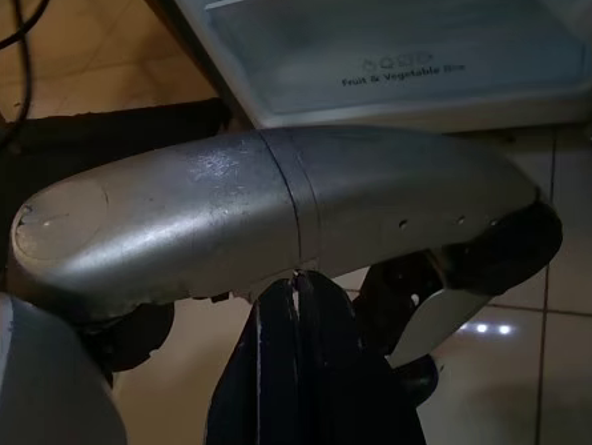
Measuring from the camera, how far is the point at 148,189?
10.67 inches

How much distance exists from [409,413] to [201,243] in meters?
0.205

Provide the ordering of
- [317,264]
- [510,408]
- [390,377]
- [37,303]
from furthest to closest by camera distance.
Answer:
[510,408], [317,264], [37,303], [390,377]

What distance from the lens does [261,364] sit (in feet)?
0.256

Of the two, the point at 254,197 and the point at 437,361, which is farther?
the point at 437,361

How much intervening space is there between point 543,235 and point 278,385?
39.0 cm

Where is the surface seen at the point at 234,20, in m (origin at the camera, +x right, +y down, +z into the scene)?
(-0.083, -0.275, 0.718)

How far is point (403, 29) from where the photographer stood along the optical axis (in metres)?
0.677

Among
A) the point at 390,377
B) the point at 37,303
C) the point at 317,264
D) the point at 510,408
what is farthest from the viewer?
the point at 510,408

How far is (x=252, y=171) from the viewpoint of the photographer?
0.932 feet

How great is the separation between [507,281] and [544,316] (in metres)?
0.288

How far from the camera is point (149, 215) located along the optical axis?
0.865 feet

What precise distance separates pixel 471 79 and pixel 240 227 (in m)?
0.538

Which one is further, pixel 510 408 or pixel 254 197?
pixel 510 408

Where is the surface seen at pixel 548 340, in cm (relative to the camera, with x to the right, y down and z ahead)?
(29.5, 13.7, 66.3)

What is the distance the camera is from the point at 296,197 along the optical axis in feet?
0.936

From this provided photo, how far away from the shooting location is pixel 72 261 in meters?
0.250

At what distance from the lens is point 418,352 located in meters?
0.530

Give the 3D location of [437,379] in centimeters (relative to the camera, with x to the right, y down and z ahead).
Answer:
(17.1, 19.1, 68.5)

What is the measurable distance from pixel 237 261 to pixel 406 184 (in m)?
0.111

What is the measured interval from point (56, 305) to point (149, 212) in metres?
0.063

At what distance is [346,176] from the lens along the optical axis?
300 mm

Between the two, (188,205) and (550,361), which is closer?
(188,205)
